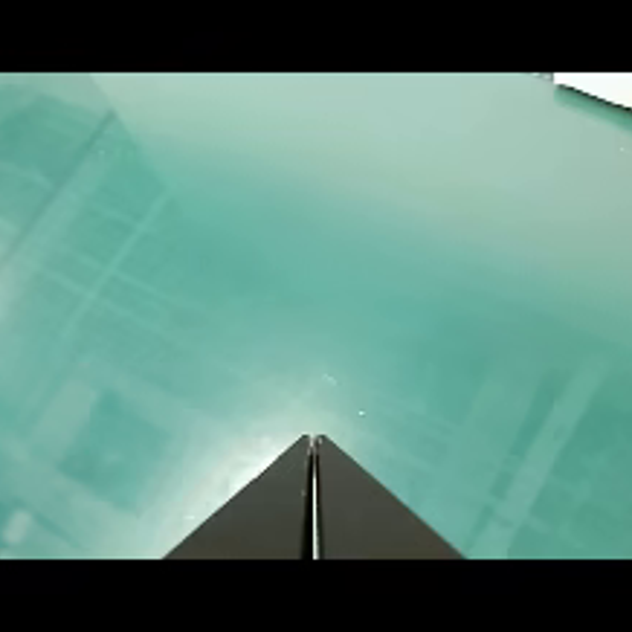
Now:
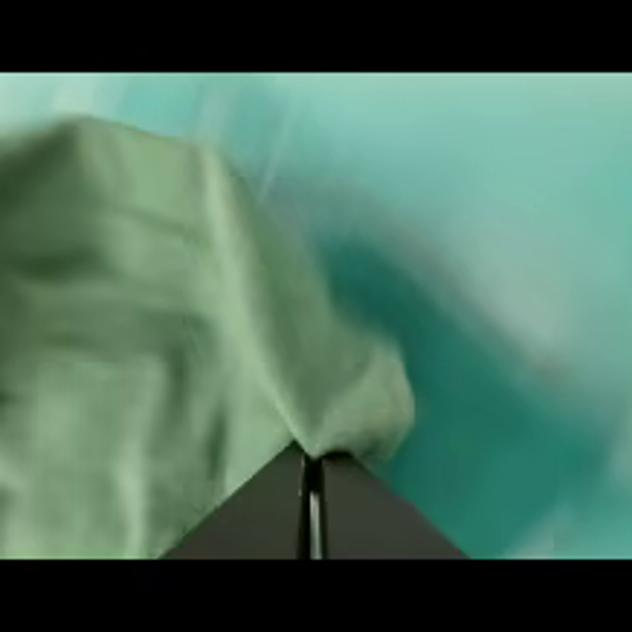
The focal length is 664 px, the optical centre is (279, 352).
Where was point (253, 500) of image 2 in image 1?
on the gripper
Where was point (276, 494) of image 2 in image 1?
on the gripper
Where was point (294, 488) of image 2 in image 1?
on the gripper
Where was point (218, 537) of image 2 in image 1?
on the gripper
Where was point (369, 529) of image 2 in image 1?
on the gripper
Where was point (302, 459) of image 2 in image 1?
on the gripper
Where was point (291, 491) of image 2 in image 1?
on the gripper
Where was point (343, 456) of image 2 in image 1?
on the gripper
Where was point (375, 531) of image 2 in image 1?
on the gripper
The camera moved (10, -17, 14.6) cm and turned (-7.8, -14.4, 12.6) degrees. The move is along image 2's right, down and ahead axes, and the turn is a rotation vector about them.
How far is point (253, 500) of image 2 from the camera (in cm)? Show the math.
In image 1: it moves with the camera, so can't triangulate
Depth by eye: about 12.7 cm
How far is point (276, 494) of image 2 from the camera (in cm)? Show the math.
In image 1: it moves with the camera, so can't triangulate
Depth by eye: about 12.9 cm
